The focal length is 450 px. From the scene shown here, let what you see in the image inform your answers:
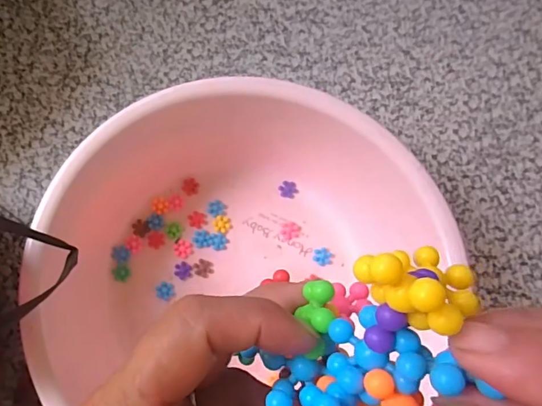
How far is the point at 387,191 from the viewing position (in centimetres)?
60.4

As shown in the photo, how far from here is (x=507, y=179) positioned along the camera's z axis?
2.540 feet

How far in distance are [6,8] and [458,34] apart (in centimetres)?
77.4

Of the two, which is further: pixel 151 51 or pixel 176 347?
pixel 151 51

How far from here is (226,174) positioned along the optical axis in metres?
0.68

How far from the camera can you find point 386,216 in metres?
0.62

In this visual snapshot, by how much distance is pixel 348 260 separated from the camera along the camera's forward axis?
0.68 m

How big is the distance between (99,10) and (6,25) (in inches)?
6.44

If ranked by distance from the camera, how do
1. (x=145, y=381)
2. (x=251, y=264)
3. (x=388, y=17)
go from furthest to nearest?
(x=388, y=17), (x=251, y=264), (x=145, y=381)

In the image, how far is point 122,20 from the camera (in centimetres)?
74.5

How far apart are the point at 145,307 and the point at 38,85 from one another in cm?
40.6

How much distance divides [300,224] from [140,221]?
0.802 feet

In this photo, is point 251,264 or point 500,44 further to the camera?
point 500,44

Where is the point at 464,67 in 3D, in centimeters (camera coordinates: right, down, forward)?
(31.1, -22.1, 81.7)

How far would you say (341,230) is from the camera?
689mm

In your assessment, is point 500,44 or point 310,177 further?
point 500,44

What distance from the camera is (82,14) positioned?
738mm

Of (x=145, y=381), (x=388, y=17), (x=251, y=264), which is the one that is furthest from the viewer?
(x=388, y=17)

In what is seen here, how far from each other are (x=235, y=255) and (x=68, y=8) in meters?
0.51

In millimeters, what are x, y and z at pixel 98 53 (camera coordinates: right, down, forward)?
(-290, -250, 726)

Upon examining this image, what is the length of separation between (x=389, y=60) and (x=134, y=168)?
468mm

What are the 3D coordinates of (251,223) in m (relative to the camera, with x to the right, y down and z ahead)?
(-0.033, 0.032, 0.690)

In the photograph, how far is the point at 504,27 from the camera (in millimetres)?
848
